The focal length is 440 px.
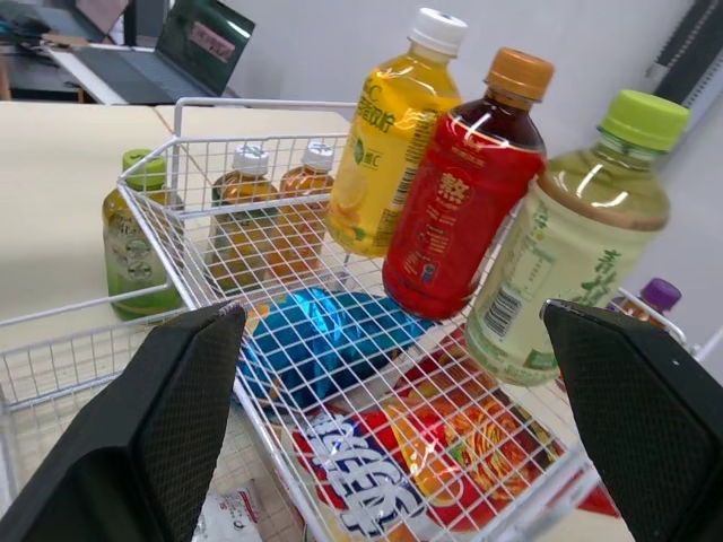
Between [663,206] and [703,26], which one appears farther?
[703,26]

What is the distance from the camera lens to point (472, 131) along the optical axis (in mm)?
210

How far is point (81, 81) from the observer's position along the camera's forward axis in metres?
1.007

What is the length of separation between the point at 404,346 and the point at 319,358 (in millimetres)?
67

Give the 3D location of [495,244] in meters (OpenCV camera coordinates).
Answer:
(0.073, -0.016, 0.246)

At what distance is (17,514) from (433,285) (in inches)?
8.67

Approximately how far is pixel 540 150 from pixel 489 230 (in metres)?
0.046

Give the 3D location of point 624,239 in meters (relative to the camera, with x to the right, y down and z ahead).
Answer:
(0.107, -0.014, 0.180)

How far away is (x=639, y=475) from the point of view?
0.231 feet

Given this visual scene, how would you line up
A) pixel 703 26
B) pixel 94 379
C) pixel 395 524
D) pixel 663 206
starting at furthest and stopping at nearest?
pixel 703 26 > pixel 94 379 > pixel 395 524 > pixel 663 206

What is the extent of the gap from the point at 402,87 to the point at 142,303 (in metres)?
0.264

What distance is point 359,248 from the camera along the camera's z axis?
0.293 m

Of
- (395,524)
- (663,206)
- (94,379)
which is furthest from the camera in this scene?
(94,379)

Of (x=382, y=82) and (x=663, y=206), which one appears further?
(x=382, y=82)

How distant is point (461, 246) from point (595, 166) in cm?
7.5

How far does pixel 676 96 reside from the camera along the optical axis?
609 millimetres

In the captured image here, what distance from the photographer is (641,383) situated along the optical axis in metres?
0.070

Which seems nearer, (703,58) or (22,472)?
(22,472)

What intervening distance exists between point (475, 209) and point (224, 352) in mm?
165

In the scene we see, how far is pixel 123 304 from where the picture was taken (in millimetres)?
363

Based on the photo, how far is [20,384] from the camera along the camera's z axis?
311 millimetres

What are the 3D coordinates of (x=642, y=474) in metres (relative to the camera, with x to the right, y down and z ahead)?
(0.045, 0.032, 0.070)

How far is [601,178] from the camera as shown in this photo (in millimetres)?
183
